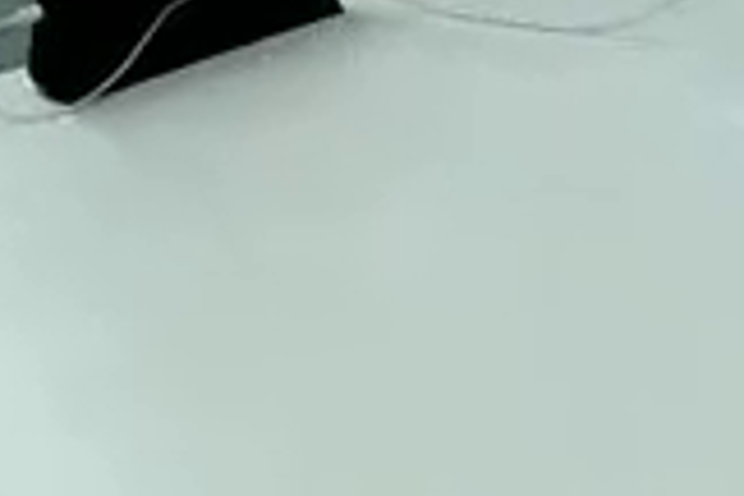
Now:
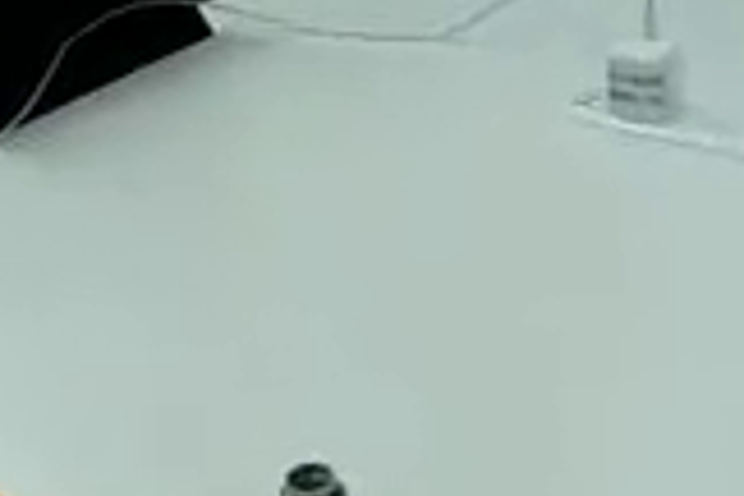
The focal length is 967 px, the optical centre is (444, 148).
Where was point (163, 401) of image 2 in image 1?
[223, 465]
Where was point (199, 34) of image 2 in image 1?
[327, 10]
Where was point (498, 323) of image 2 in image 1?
[695, 398]
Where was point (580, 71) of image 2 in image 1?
out of view
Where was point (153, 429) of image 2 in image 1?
out of view
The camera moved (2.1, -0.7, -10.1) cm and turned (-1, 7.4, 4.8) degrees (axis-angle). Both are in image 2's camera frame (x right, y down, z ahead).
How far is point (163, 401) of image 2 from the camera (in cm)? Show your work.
Same point in image 1: (223, 465)
Lens distortion: too large to triangulate
Depth: about 34.0 cm
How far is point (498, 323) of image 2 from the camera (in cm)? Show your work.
Same point in image 1: (695, 398)
Lens distortion: too large to triangulate
Depth: about 36.6 cm
